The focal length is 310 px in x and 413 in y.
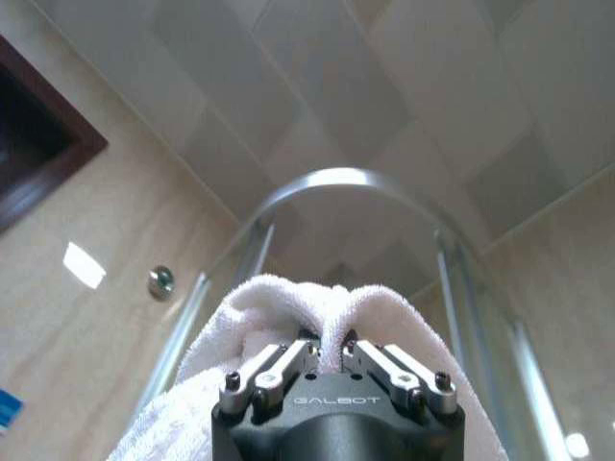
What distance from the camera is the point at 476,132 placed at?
1158 millimetres

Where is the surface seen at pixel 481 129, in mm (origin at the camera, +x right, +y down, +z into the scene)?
(634, -291, 1153)

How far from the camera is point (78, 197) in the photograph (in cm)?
105.6

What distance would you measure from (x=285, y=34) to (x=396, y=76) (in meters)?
0.41

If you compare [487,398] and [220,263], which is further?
[220,263]

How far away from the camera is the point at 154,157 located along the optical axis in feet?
4.41

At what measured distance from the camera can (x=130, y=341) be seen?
0.99 meters

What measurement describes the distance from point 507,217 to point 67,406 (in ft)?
5.18

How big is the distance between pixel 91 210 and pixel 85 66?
1.785 ft

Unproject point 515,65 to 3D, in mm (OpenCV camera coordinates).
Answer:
(689, -424, 1046)

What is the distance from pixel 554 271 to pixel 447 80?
0.64m

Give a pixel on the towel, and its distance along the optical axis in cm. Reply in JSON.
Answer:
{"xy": [288, 297], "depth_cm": 20.5}

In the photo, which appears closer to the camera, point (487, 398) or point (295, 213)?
point (487, 398)

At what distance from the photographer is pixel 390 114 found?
46.46 inches

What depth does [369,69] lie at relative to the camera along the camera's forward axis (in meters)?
1.12

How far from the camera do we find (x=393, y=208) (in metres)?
1.34

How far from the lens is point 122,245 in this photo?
109.3cm
